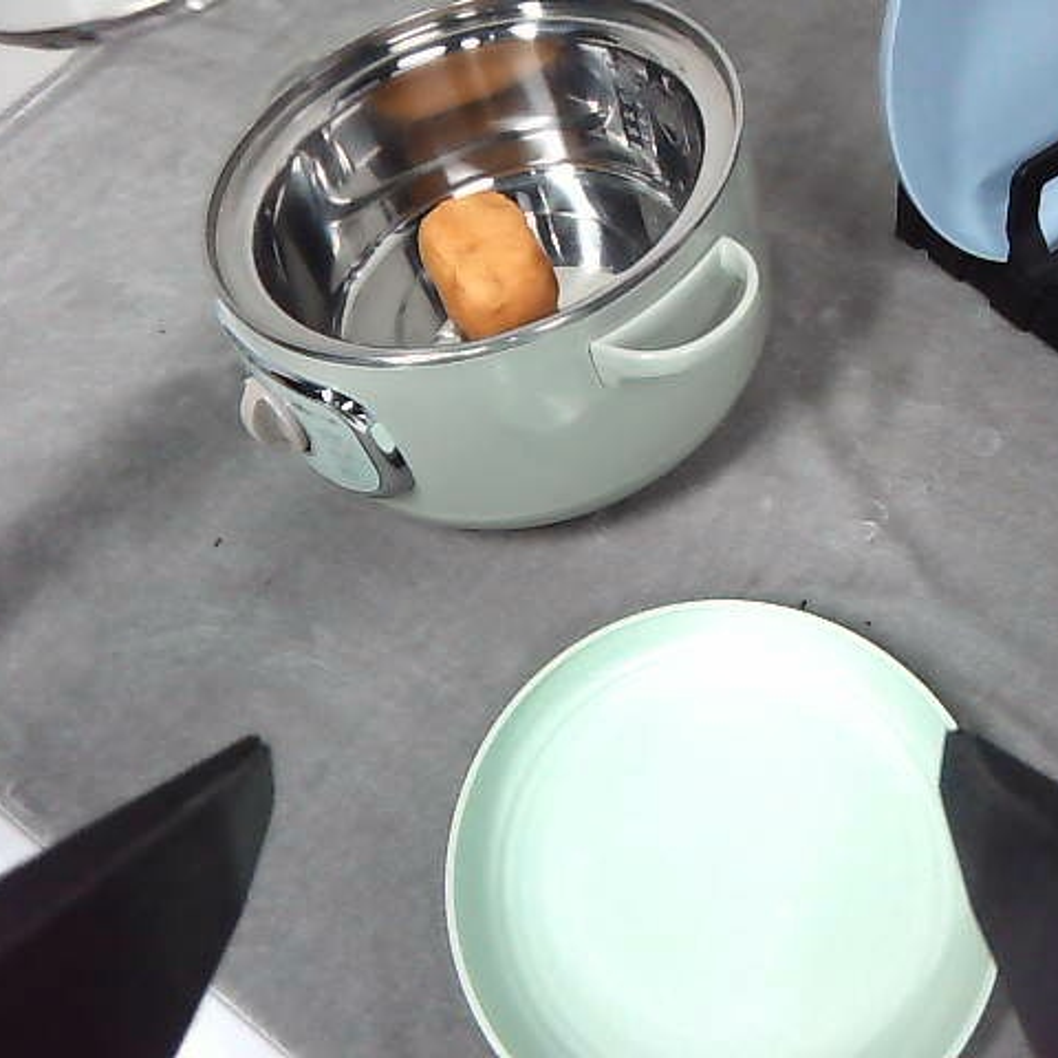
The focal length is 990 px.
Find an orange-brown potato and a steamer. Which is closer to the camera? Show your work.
Orange-brown potato: pixel (490, 263), depth ≈ 44.4 cm
Steamer: pixel (525, 375), depth ≈ 37.2 cm
Depths: 37.2 < 44.4
Closer: steamer
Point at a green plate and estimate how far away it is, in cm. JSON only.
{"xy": [721, 838], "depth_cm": 37.7}
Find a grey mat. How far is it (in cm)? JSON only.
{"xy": [84, 532], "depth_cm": 53.6}
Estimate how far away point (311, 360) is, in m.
0.382
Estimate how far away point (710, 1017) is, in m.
0.347
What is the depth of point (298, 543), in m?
0.504
